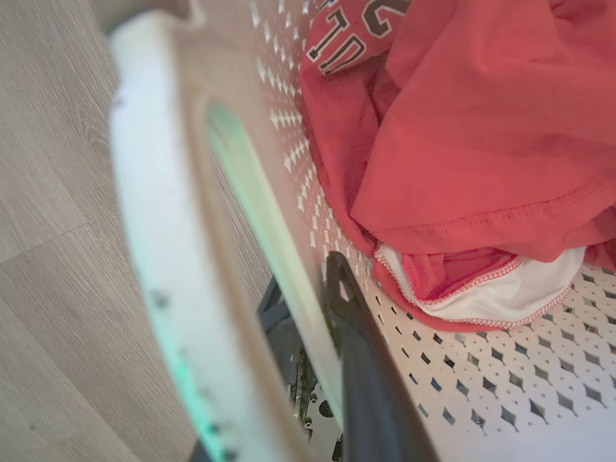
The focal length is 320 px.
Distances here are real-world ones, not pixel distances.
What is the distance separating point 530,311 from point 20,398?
2.356ft

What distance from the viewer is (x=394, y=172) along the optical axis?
0.423 feet

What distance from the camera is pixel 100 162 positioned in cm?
38.9

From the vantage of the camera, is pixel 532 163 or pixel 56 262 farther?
pixel 56 262

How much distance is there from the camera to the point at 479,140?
4.56 inches

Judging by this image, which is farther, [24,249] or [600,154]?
[24,249]

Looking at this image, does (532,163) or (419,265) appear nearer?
(532,163)

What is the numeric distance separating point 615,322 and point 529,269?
52 mm

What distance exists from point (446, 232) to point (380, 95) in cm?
7.3

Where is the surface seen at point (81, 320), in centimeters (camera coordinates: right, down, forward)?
(-32.9, 13.0, 46.4)

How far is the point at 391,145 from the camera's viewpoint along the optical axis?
0.401 feet

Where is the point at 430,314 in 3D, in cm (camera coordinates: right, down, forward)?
(6.5, 4.5, 16.7)

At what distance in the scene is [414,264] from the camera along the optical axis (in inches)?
6.44

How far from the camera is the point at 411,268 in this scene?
163 mm

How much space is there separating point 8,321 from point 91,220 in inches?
8.65

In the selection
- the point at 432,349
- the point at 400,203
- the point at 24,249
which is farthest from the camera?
the point at 24,249

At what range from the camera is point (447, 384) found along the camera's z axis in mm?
148

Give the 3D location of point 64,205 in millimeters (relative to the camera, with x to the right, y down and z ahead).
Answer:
(-312, -33, 406)

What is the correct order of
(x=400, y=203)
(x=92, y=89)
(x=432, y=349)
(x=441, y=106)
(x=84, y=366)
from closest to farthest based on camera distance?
(x=441, y=106)
(x=400, y=203)
(x=432, y=349)
(x=92, y=89)
(x=84, y=366)

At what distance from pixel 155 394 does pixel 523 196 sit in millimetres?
579

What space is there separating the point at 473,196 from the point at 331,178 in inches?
2.53

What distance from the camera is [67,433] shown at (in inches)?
21.08

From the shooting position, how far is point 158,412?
0.524 meters
